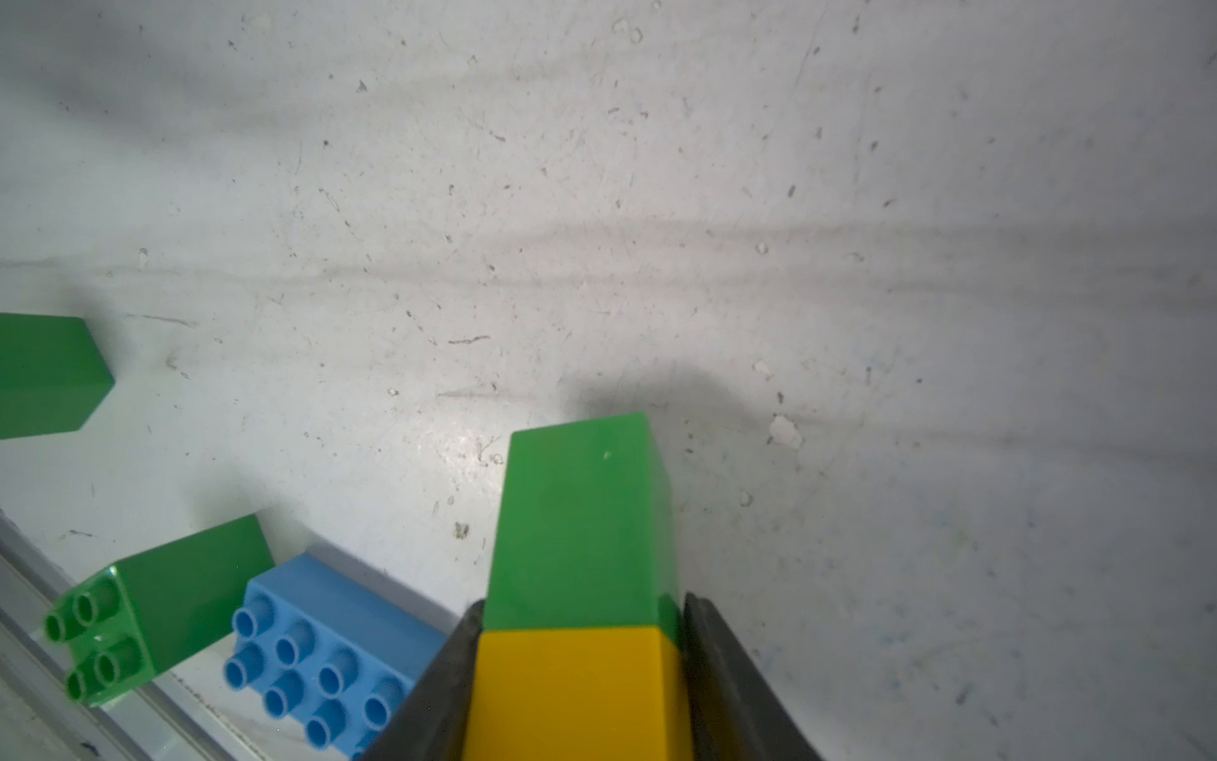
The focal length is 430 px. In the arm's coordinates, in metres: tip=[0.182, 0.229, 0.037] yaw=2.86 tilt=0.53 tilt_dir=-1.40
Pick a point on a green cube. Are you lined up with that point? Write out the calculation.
Green cube: at (585, 553)
Spot straight below the gripper: (594, 624)
Offset right in the image ≈ 0.003 m
Offset up in the image ≈ 0.020 m
Image right, in the arm's axes = (cos(yaw), sin(yaw)) = (cos(2.86), sin(2.86)) = (-0.961, 0.278)
Image up, in the arm's axes = (-sin(yaw), cos(yaw)) = (-0.278, -0.961)
Move = offset right × image right + offset up × image up = 0.003 × (-0.961, 0.278) + 0.020 × (-0.278, -0.961) = (-0.008, -0.018) m
Target = tip + move = (0.182, 0.229) + (-0.008, -0.018) = (0.174, 0.211) m
Length of the move = √((-0.008)² + (-0.018)²) = 0.01970 m
Lined up (within 0.02 m)? 0.01970 < 0.02, so yes
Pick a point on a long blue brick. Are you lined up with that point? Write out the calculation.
Long blue brick: at (336, 654)
Spot straight below the gripper: (594, 624)
Offset right in the image ≈ -0.075 m
Offset up in the image ≈ -0.021 m
Image right, in the arm's axes = (cos(yaw), sin(yaw)) = (cos(2.86), sin(2.86)) = (-0.961, 0.278)
Image up, in the arm's axes = (-sin(yaw), cos(yaw)) = (-0.278, -0.961)
Move = offset right × image right + offset up × image up = -0.075 × (-0.961, 0.278) + (-0.021) × (-0.278, -0.961) = (0.078, -0.001) m
Target = tip + move = (0.182, 0.229) + (0.078, -0.001) = (0.260, 0.228) m
Length of the move = √(0.078² + (-0.001)²) = 0.078 m
Lined up (within 0.02 m)? 0.078 ≥ 0.02, so no
